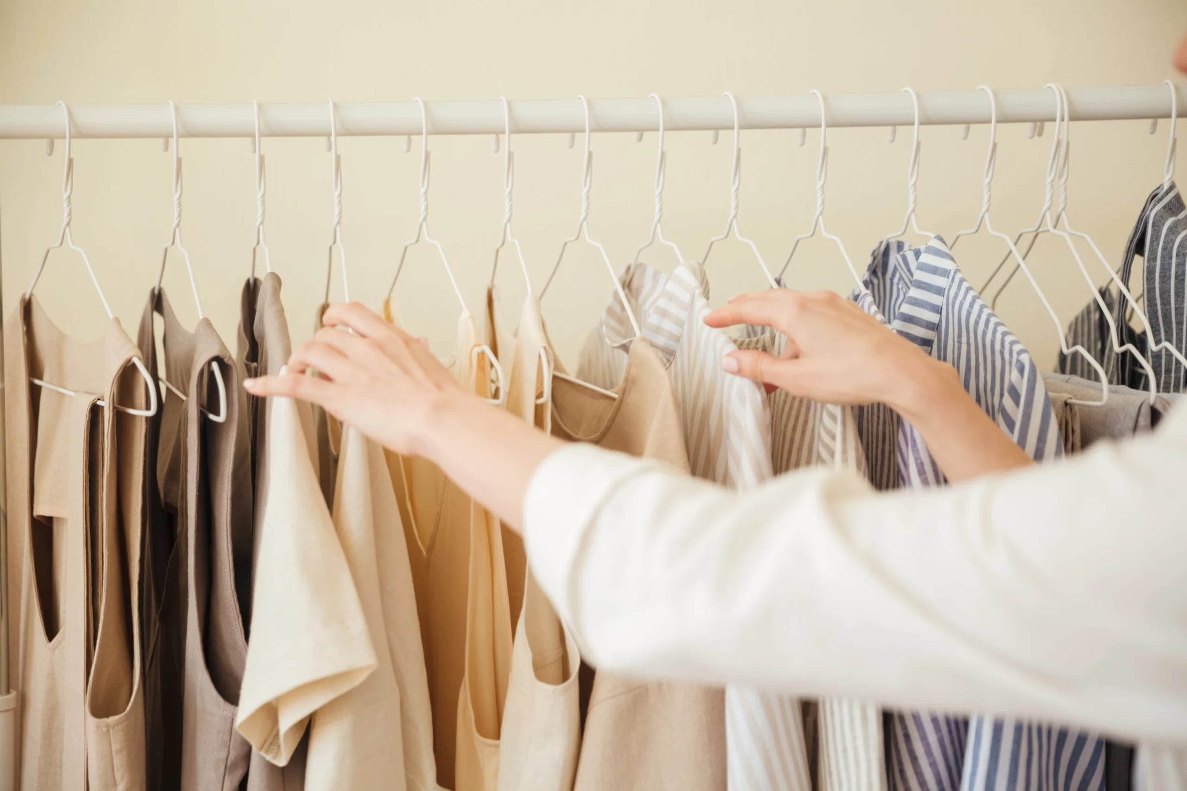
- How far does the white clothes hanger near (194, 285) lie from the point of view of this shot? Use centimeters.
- 75.3 cm
